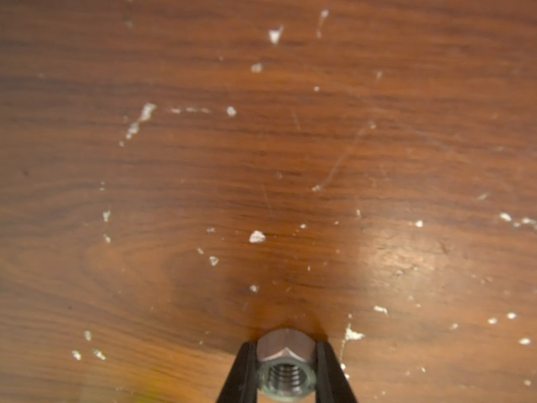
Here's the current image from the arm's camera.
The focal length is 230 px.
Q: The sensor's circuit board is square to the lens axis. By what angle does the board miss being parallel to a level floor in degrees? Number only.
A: 19
